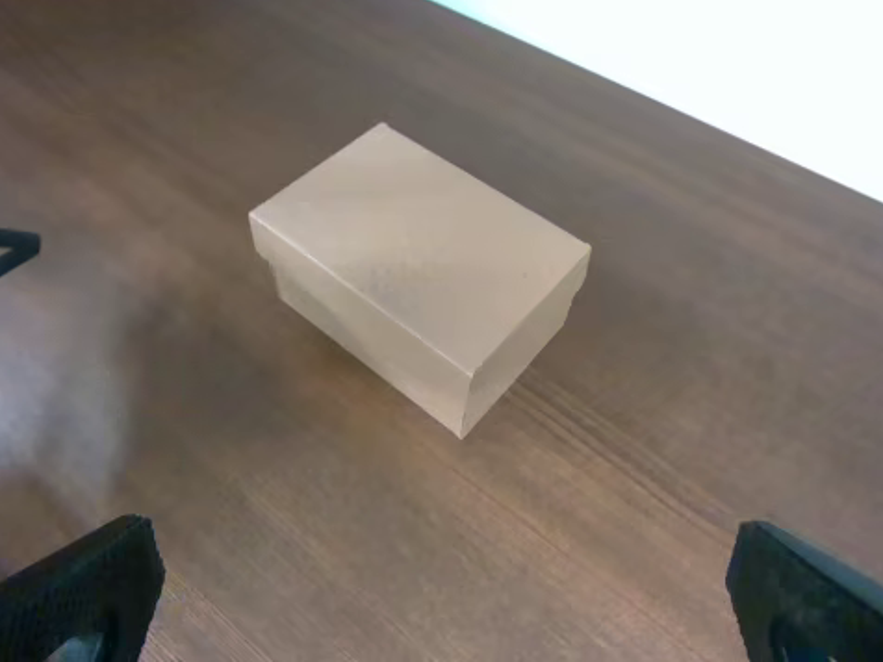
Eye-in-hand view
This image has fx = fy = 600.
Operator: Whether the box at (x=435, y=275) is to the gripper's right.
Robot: no
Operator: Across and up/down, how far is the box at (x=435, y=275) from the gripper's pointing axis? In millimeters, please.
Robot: left: 10 mm; down: 61 mm
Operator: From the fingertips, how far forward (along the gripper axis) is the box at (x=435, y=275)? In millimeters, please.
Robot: 298 mm
